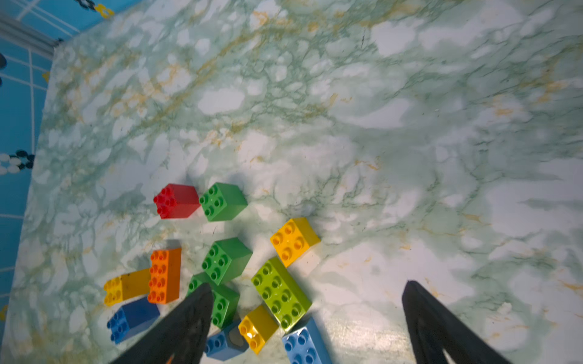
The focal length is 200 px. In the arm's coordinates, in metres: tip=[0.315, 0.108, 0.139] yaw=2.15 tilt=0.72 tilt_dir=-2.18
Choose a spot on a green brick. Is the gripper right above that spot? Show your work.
Green brick: at (284, 297)
Where the gripper would land: (342, 254)
Gap right in the picture ≈ -0.058 m
Gap up in the picture ≈ -0.042 m
Picture right, in the arm's axes = (cos(yaw), sin(yaw)) = (cos(2.15), sin(2.15)) = (-0.547, 0.837)
Picture up, in the arm's axes = (-sin(yaw), cos(yaw)) = (-0.837, -0.547)
Move = gap right × picture right + gap up × picture up = -0.058 × (-0.547, 0.837) + (-0.042) × (-0.837, -0.547) = (0.067, -0.026) m
New position = tip + move = (0.315, 0.108) + (0.067, -0.026) = (0.382, 0.082) m
Distance to move = √(0.067² + (-0.026)²) = 0.072 m
Lined up (within 0.02 m)? 0.072 ≥ 0.02, so no
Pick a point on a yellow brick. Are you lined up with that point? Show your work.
Yellow brick: at (258, 326)
Where the gripper would land: (342, 254)
Gap right in the picture ≈ -0.086 m
Gap up in the picture ≈ -0.070 m
Picture right, in the arm's axes = (cos(yaw), sin(yaw)) = (cos(2.15), sin(2.15)) = (-0.547, 0.837)
Picture up, in the arm's axes = (-sin(yaw), cos(yaw)) = (-0.837, -0.547)
Move = gap right × picture right + gap up × picture up = -0.086 × (-0.547, 0.837) + (-0.070) × (-0.837, -0.547) = (0.106, -0.034) m
New position = tip + move = (0.315, 0.108) + (0.106, -0.034) = (0.421, 0.074) m
Distance to move = √(0.106² + (-0.034)²) = 0.111 m
Lined up (within 0.02 m)? 0.111 ≥ 0.02, so no
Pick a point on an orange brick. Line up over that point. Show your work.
Orange brick: at (165, 271)
Where the gripper would land: (342, 254)
Gap right in the picture ≈ -0.234 m
Gap up in the picture ≈ -0.031 m
Picture right, in the arm's axes = (cos(yaw), sin(yaw)) = (cos(2.15), sin(2.15)) = (-0.547, 0.837)
Picture up, in the arm's axes = (-sin(yaw), cos(yaw)) = (-0.837, -0.547)
Move = gap right × picture right + gap up × picture up = -0.234 × (-0.547, 0.837) + (-0.031) × (-0.837, -0.547) = (0.154, -0.179) m
New position = tip + move = (0.315, 0.108) + (0.154, -0.179) = (0.469, -0.071) m
Distance to move = √(0.154² + (-0.179)²) = 0.236 m
Lined up before moving (within 0.02 m)? 0.236 ≥ 0.02, so no
